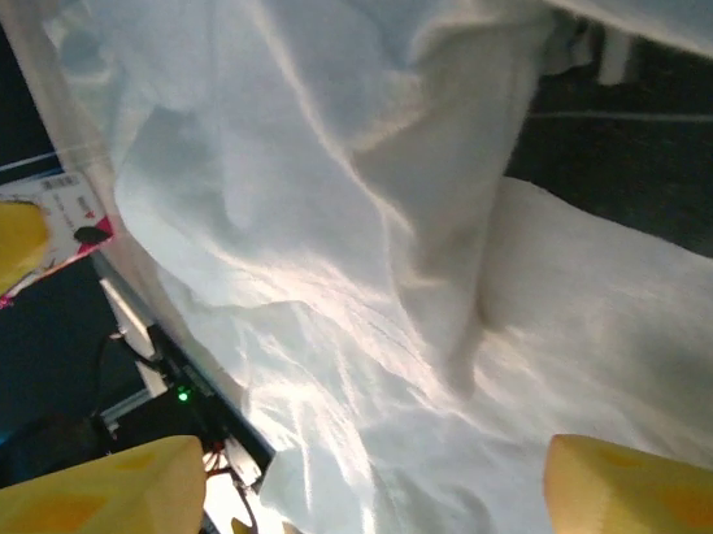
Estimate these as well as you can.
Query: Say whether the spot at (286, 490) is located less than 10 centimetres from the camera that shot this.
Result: nope
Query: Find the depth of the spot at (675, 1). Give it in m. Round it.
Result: 0.06 metres
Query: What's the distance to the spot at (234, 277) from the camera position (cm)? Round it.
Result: 19 centimetres
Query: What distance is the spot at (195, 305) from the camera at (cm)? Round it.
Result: 30 centimetres
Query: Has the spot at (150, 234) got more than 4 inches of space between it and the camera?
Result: yep
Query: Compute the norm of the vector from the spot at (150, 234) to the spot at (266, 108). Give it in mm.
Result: 101 millimetres
